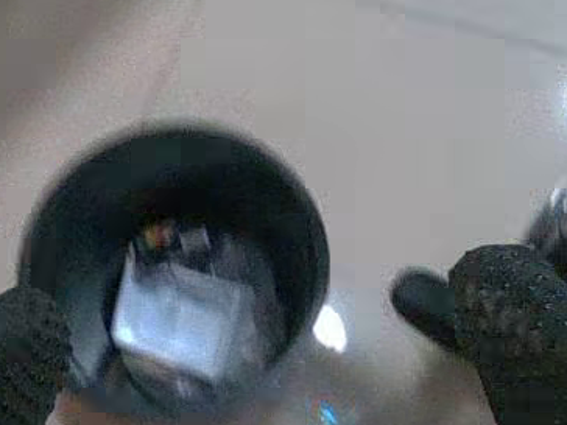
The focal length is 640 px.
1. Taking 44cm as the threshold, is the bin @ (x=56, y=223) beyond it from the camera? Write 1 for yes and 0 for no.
1
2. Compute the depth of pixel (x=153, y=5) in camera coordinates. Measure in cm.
83.3
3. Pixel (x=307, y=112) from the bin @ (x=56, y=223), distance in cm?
34.4
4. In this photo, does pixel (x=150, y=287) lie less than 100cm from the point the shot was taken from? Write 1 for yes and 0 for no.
1
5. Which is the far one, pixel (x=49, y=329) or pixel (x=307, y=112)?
pixel (x=307, y=112)
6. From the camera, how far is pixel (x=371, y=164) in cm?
74.9
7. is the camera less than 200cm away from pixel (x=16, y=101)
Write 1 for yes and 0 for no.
1
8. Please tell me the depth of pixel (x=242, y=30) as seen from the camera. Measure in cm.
81.7
